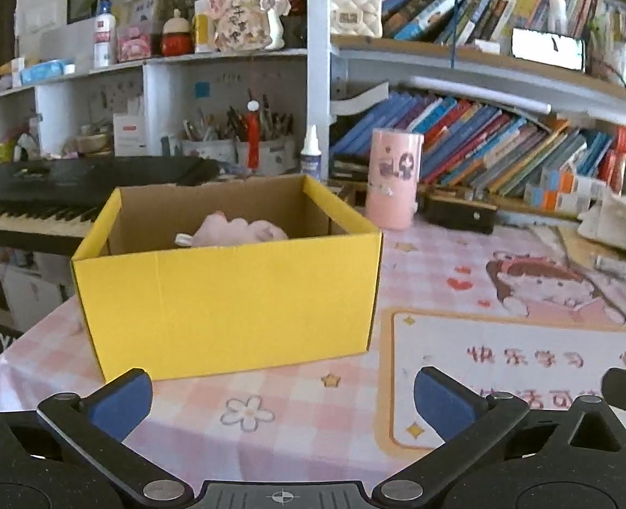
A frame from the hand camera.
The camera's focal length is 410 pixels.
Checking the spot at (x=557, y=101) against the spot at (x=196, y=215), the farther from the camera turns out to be the spot at (x=557, y=101).
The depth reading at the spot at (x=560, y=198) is 717 mm.
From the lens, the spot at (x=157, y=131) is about 903 mm away.
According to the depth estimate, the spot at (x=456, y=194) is 685 mm from the camera.
